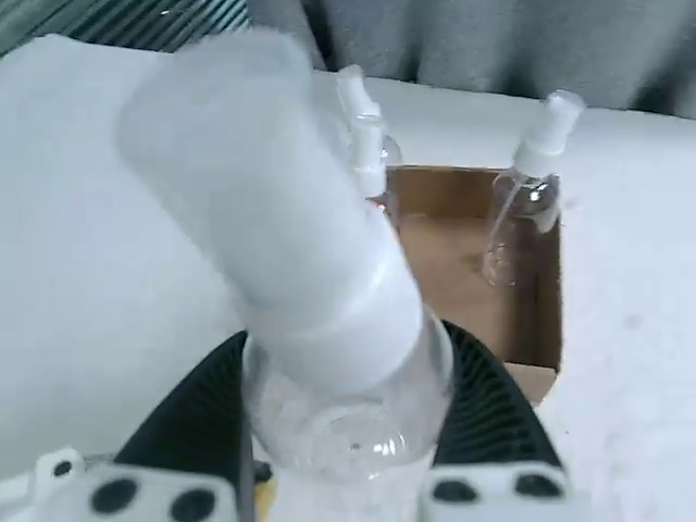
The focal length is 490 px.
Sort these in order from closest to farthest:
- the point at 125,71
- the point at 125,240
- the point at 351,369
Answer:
the point at 351,369, the point at 125,240, the point at 125,71

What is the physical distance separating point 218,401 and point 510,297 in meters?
0.290

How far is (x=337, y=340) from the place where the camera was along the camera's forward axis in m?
0.096

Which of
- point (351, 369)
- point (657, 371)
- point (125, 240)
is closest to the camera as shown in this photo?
point (351, 369)

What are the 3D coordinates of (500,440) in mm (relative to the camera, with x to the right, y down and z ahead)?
(25, 32, 88)

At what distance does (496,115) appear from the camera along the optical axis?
1.529 ft

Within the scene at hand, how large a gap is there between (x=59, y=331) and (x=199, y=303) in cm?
11.2

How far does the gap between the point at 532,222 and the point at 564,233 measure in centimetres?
9.6

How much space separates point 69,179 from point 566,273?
0.462 metres

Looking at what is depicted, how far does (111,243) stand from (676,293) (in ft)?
1.476

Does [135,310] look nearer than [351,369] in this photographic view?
No

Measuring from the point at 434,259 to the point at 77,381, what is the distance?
11.00 inches

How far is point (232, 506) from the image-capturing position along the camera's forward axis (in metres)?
0.072

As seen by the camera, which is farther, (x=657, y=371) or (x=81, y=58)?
(x=81, y=58)

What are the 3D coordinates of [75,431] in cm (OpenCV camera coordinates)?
(-19.5, 11.7, 33.7)

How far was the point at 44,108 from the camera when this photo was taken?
21.85 inches

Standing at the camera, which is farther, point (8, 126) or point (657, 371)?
point (8, 126)

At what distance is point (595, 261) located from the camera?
365 millimetres

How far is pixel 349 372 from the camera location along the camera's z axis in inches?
3.99

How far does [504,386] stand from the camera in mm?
102

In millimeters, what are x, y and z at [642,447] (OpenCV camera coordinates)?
(168, 111, 292)

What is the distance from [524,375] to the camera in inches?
10.88

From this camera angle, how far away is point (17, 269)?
427 millimetres
